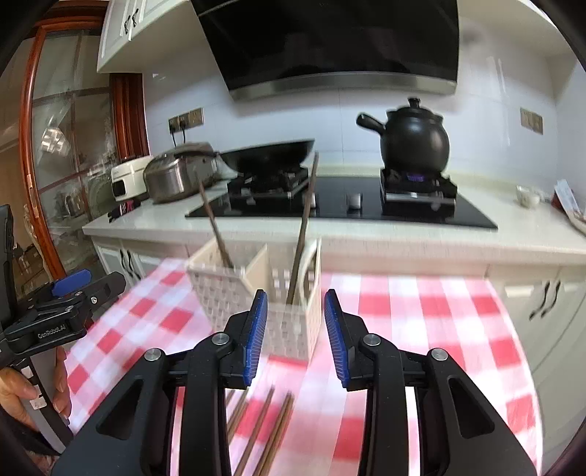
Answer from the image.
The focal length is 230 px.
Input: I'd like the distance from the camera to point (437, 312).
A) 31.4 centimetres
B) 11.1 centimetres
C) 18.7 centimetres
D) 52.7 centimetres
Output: A)
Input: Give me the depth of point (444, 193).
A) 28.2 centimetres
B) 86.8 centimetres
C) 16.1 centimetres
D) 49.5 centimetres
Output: D)
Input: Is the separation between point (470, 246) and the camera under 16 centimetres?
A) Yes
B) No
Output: B)
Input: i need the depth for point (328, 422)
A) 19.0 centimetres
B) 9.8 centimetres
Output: A)
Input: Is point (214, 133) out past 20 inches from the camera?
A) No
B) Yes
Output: B)
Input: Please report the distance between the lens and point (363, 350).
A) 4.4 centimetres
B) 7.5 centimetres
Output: B)
